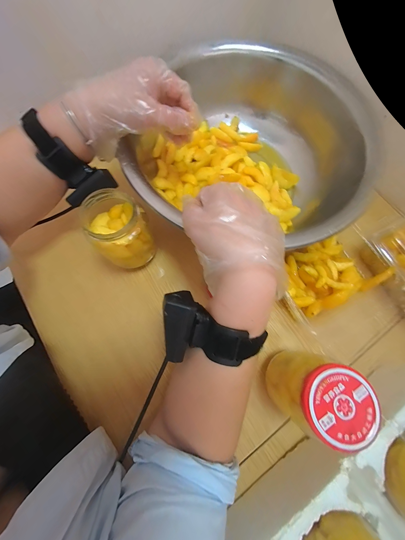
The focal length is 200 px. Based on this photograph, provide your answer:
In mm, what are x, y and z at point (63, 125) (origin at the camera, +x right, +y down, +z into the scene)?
(-161, -167, 235)

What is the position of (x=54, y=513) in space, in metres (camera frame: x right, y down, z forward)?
(-0.112, 0.185, 0.155)

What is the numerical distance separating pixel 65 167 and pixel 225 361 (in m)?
0.300

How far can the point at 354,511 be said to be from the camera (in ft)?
0.664

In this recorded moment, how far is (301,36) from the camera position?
0.400 metres

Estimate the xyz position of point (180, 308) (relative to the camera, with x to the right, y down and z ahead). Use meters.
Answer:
(-0.020, 0.036, 0.190)

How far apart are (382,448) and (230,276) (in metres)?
0.257

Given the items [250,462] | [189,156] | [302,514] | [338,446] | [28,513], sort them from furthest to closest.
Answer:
[189,156] → [250,462] → [302,514] → [338,446] → [28,513]

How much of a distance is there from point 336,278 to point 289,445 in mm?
243

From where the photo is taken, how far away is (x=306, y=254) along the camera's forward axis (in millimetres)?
327

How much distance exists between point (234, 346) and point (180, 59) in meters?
0.431

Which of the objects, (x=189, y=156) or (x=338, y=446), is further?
(x=189, y=156)

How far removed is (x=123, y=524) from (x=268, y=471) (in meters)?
0.189

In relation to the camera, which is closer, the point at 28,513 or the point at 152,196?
the point at 28,513

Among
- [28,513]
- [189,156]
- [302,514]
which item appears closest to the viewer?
[28,513]

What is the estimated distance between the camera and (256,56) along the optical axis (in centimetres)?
32.3

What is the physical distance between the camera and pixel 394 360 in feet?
0.998

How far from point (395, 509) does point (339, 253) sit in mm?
303

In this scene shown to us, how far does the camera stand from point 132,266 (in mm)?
310

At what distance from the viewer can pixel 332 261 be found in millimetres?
309

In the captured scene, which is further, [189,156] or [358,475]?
[189,156]

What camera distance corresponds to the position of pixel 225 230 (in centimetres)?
17.6

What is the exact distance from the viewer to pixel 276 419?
0.283 metres
